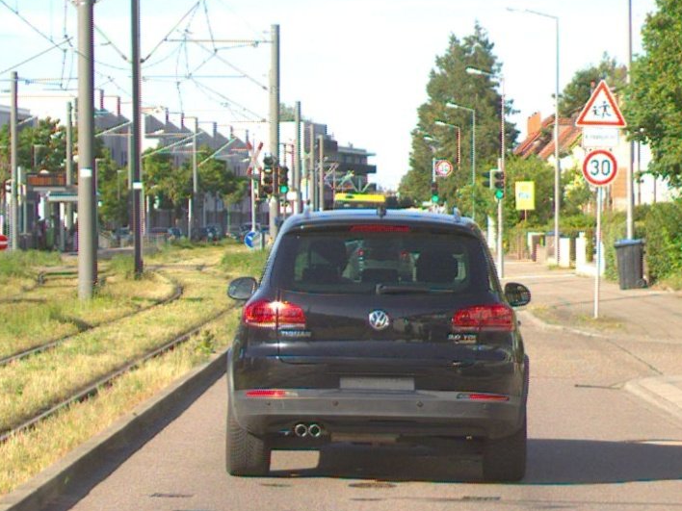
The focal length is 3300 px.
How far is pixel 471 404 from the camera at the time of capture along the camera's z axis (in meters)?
19.2

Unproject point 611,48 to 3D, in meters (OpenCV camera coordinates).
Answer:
(4.28, -3.25, 52.15)

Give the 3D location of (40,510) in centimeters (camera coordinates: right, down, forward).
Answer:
(-149, 126, 1639)

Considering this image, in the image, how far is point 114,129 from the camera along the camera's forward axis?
5724 centimetres

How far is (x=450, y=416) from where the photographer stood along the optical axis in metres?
19.2

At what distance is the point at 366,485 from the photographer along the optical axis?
19833 millimetres

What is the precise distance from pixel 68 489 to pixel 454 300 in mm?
2712

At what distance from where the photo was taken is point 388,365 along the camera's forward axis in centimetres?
1912

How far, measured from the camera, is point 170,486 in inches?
764

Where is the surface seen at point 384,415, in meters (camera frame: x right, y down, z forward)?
(0.25, 0.92, 19.13)

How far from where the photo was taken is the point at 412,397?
1910cm

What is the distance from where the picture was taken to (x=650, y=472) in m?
21.4

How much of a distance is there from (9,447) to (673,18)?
38248 mm

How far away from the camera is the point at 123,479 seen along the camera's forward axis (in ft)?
65.4
